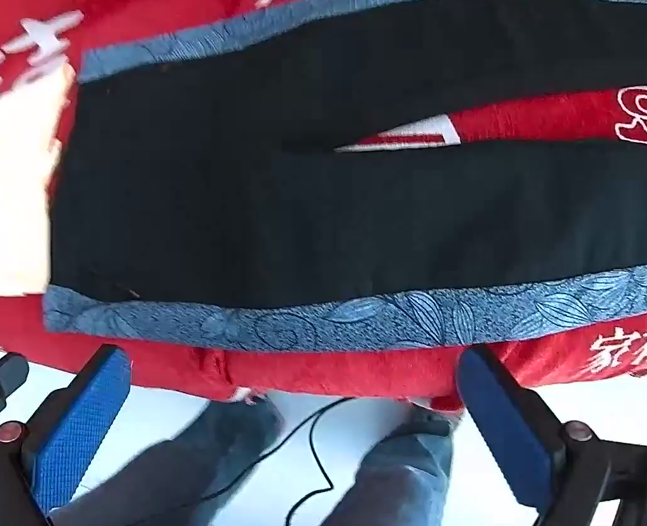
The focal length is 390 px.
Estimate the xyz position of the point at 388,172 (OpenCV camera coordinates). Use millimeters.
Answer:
(52, -71, 301)

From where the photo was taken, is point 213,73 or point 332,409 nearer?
point 213,73

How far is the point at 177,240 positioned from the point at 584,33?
19.13 inches

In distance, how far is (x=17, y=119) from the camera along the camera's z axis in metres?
0.436

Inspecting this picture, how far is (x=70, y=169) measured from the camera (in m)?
0.388

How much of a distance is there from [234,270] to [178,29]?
348mm

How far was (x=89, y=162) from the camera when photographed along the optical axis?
1.257 ft

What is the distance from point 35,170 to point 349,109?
41.3cm

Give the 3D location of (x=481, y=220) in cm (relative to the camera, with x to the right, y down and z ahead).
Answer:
(12.7, -3.2, 29.3)

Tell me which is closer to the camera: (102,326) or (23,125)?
(102,326)

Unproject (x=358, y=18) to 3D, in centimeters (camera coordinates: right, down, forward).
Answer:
(4.1, -25.3, 34.9)

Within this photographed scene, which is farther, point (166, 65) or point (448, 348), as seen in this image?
point (166, 65)

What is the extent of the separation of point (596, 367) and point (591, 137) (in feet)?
0.750

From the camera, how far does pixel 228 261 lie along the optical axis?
329 millimetres

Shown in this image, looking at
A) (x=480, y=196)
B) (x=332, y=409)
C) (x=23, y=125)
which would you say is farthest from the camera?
(x=332, y=409)

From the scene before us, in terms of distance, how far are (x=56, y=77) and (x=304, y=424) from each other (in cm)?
83.2

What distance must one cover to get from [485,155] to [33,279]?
51.5cm

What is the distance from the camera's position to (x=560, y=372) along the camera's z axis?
32.9cm

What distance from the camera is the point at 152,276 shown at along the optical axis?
0.348 metres

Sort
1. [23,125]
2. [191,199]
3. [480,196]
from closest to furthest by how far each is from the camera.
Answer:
[480,196], [191,199], [23,125]

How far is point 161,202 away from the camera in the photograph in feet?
1.165

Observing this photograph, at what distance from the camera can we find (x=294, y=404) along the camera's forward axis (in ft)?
2.755

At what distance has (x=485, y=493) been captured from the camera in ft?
2.403
